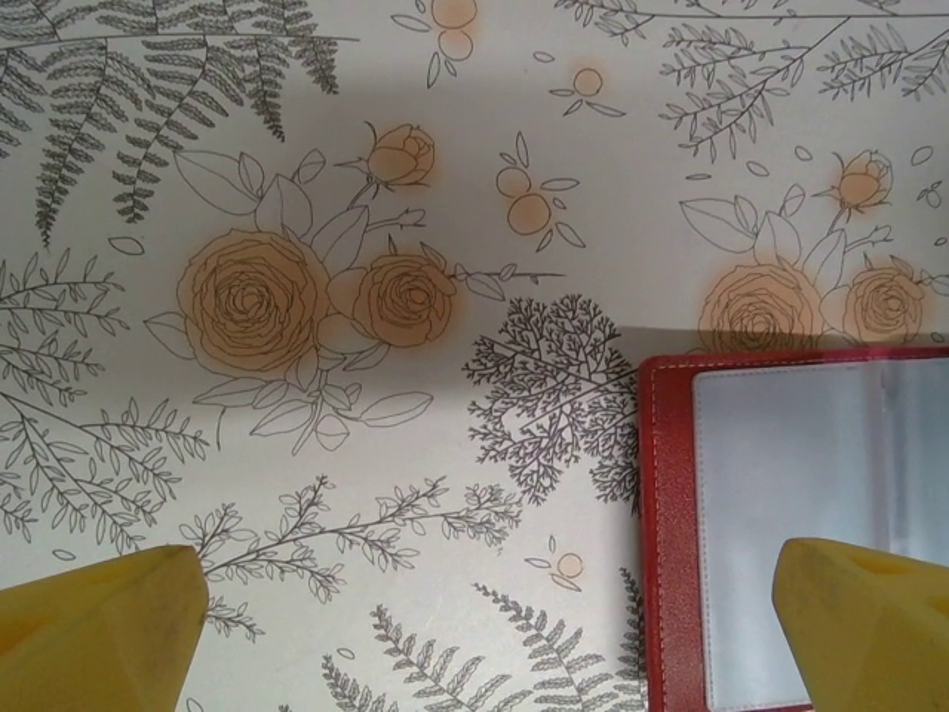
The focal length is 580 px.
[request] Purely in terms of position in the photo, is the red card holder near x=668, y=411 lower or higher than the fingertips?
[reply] higher
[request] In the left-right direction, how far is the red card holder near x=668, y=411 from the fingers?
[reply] right by 51 mm
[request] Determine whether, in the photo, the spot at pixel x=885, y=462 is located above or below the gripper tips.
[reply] above
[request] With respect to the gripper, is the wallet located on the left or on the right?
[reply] right
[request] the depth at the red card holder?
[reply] 161 mm
